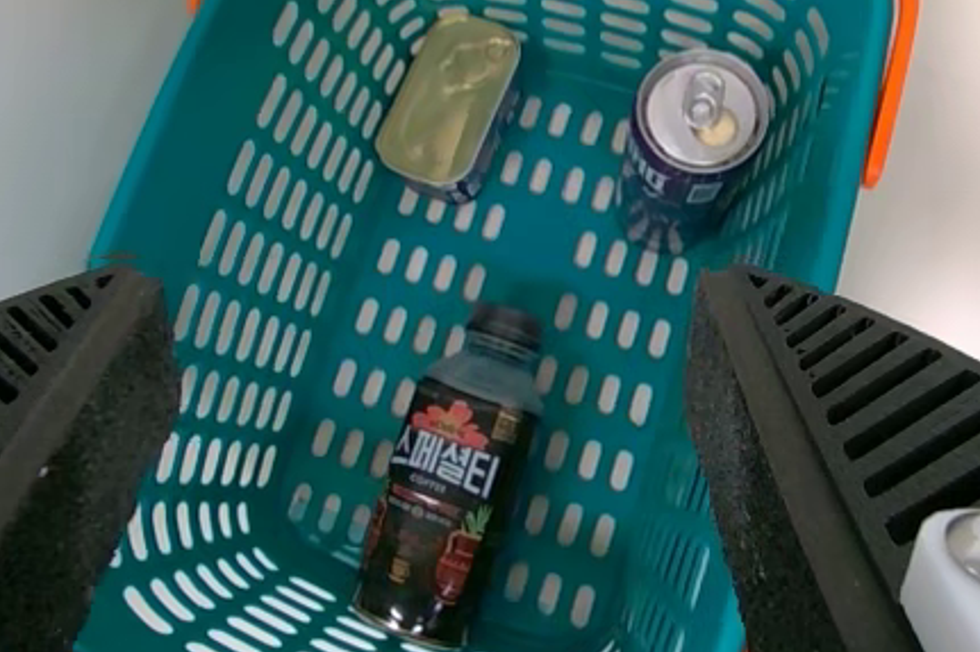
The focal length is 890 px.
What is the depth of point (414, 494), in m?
0.421
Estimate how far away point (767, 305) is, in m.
0.111
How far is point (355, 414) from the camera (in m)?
0.502
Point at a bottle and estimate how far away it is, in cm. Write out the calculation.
Location: (451, 482)
Opposite edges: (401, 634), (507, 310)
Apparent span = sqrt((507 - 401)^2 + (634 - 310)^2) = 341 px
Physical span ≈ 15.9 cm
Depth = focal length * physical span / apparent span = 890 * 15.9 / 341 = 41.5 cm
